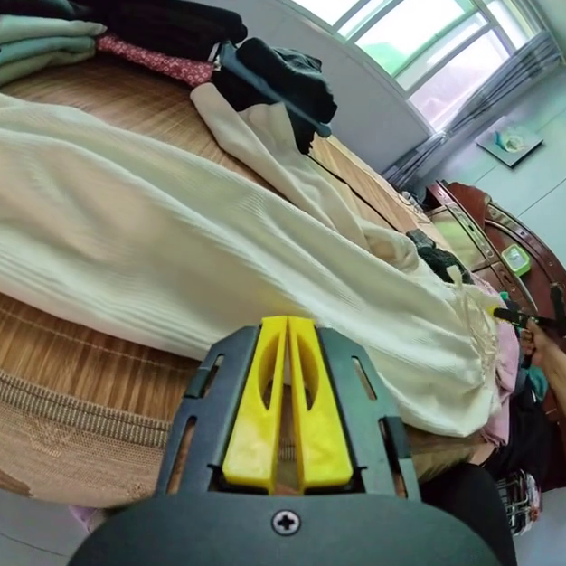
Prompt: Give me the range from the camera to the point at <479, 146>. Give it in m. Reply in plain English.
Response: It's 1.70 metres away.

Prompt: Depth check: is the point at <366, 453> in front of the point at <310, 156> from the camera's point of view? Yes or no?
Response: Yes

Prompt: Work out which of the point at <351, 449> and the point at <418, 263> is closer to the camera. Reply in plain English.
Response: The closer one is the point at <351, 449>.

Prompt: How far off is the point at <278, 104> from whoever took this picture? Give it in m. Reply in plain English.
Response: Roughly 0.49 metres.

